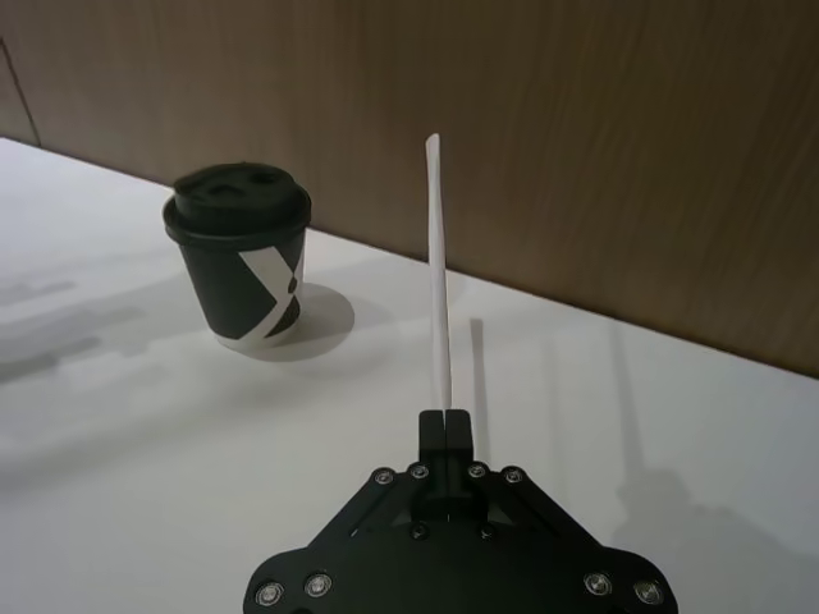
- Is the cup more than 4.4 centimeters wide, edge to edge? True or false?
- true
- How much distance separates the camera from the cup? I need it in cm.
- I'd estimate 28.4 centimeters.
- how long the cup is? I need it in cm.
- Somewhere around 11.7 centimeters.
